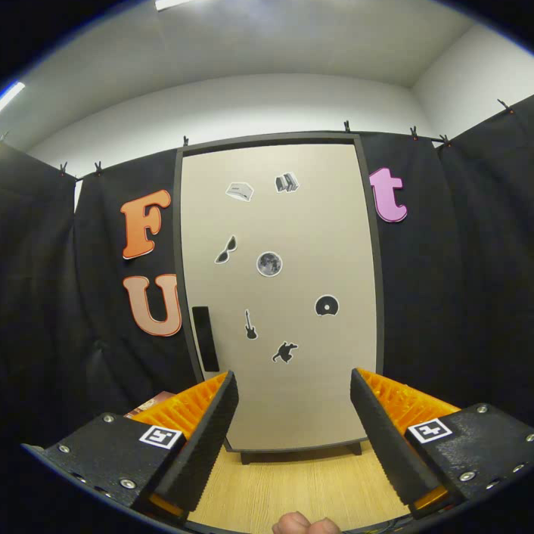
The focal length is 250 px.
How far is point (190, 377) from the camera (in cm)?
94.9
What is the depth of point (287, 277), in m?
0.461
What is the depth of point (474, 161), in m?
0.828
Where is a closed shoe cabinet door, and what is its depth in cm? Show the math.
Pixel: (278, 291)
Opposite edges: (186, 303), (382, 288)
Size in the image = √((382 - 186)² + (303 - 288)²) = 197 px
Real size ≈ 38.1 cm
Depth = focal length · real size / size in the image = 250 · 38.1 / 197 = 48.4 cm
